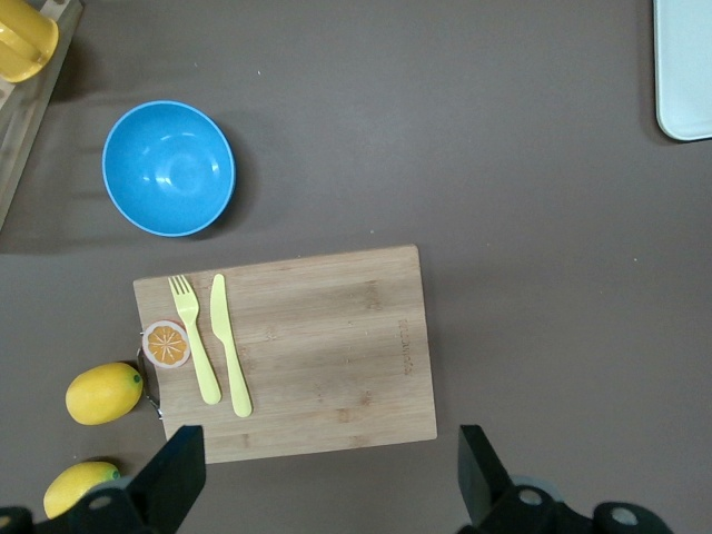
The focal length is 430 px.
(1) Depth to the surface at (147, 188), please.
Solution: About 47.0 centimetres from the camera.
(2) Could you check if the surface at (203, 144) is closer to the camera than 80 centimetres?
Solution: yes
(3) Tell me the distance between the camera and the surface at (355, 118).
Solution: Depth: 47.8 centimetres.
(4) Could you check if the surface at (536, 359) is closer to the camera than 40 centimetres?
Solution: no
(5) What is the true 3D distance from the surface at (536, 359) to the surface at (147, 188)?
Solution: I'd say 49.0 centimetres.
(6) Could you estimate how far the surface at (661, 98) is from the camera?
Solution: Close to 46.8 centimetres.
